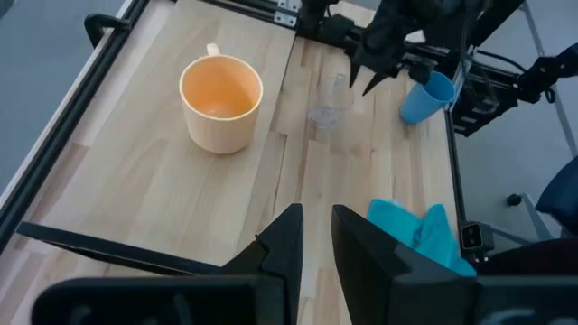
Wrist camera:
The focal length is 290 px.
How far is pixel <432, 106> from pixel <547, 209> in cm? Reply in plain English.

The real-world distance between pixel <432, 106> and pixel <547, 209> is approximately 93.7 centimeters.

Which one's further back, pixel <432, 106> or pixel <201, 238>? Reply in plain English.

Of the pair pixel <432, 106> and pixel <201, 238>, the one farther out is pixel <432, 106>.

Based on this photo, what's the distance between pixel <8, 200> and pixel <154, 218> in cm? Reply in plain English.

The segment joining pixel <8, 200> and pixel <154, 218> has a length of 26.7 centimeters.

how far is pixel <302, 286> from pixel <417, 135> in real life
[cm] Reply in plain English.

The vector from pixel <417, 135> to pixel <302, 286> has a length of 41.2 centimeters.

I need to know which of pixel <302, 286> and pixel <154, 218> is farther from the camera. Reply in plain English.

Comparing pixel <154, 218> and pixel <302, 286>, the more distant object is pixel <302, 286>.

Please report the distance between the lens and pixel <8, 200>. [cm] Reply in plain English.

By my estimate, pixel <8, 200> is 41.1 centimeters from the camera.

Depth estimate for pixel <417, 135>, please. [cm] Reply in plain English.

The z-distance from the camera to pixel <417, 135> is 64.9 centimeters.

